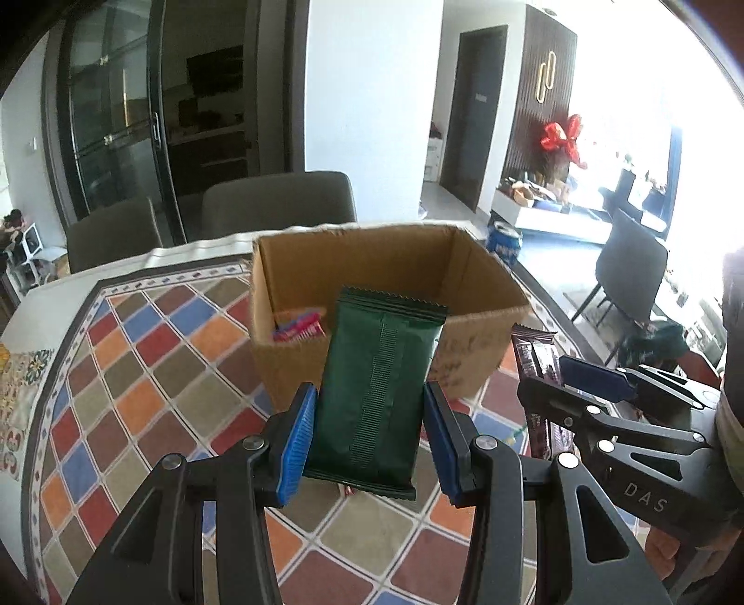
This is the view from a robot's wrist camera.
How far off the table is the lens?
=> It's 29 centimeters up.
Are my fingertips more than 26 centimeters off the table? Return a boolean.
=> False.
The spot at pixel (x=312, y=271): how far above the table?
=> Its height is 10 centimeters.
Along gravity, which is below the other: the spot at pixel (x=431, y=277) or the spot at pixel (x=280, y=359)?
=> The spot at pixel (x=431, y=277) is lower.
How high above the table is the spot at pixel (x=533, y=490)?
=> It's 21 centimeters up.
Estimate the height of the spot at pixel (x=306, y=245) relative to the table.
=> Its height is 14 centimeters.
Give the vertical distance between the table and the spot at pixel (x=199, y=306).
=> Its height is 0 centimeters.
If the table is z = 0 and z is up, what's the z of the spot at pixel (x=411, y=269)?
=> Its height is 9 centimeters.
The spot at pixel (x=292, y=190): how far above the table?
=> It's 7 centimeters up.
